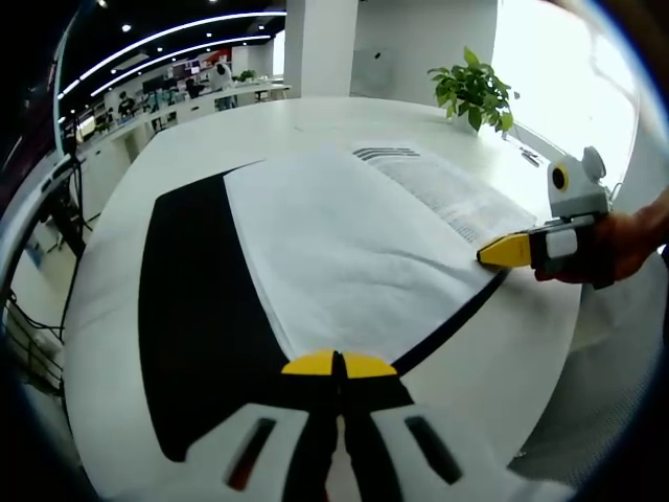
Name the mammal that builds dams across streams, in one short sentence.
The beaver builds dams across streams.
What distance is the spot seen at (187, 303) from the camera at (inches)?
5.3
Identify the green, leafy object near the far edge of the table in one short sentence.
It is a potted plant.
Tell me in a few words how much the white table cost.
Can't tell from the photo.
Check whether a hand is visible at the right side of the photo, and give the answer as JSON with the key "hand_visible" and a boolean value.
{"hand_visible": true}
